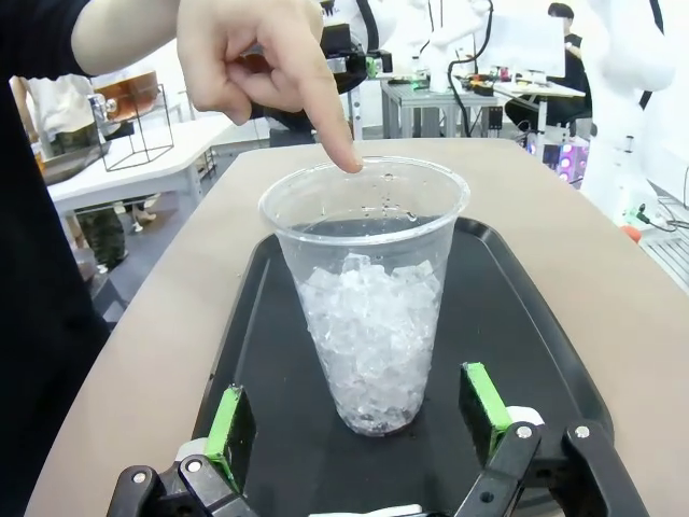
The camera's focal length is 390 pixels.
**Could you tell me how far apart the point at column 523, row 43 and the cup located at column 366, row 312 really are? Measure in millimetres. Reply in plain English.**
About 2475 mm, straight-line.

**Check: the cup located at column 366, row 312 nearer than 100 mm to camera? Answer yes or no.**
No.

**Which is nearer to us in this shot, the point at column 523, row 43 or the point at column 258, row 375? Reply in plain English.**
The point at column 258, row 375, it seems.

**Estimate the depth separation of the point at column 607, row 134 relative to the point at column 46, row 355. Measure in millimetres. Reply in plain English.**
It's 283 mm deeper.

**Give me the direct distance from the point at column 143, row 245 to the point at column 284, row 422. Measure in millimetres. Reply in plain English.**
Around 2501 mm, point to point.

